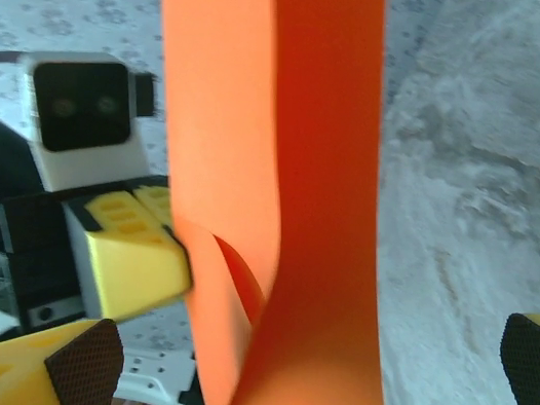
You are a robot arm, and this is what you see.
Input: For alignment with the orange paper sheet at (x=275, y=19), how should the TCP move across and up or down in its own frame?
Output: Left: 7 millimetres / up: 68 millimetres
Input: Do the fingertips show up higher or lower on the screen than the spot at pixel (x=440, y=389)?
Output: Higher
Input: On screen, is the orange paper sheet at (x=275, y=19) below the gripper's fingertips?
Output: No
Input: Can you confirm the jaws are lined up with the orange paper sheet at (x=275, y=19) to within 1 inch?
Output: No
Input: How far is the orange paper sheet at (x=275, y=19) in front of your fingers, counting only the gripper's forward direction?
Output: 5 millimetres
